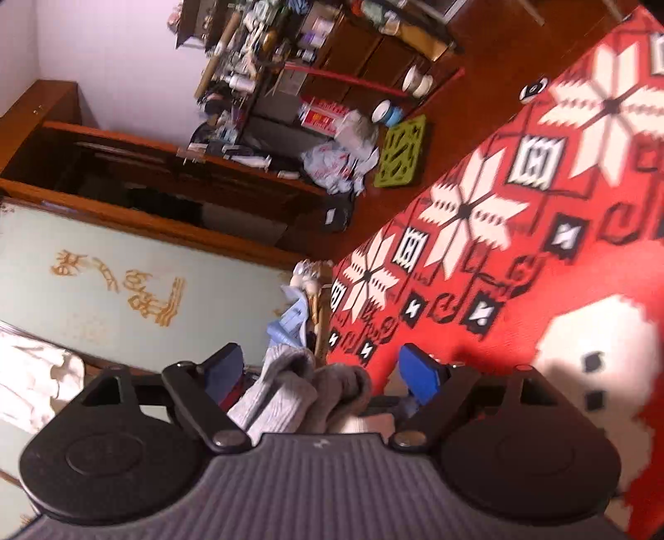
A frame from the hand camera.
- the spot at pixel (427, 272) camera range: 0.20 m
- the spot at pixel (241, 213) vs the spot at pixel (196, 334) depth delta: 1.37 m
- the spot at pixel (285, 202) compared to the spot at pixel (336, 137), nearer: The spot at pixel (336, 137)
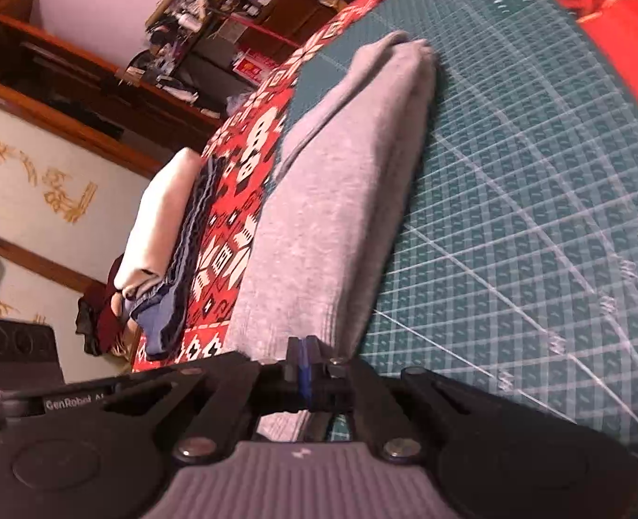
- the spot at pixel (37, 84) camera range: 2.00 m
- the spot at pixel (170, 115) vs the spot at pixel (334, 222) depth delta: 2.09 m
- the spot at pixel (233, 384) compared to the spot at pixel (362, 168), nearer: The spot at pixel (233, 384)
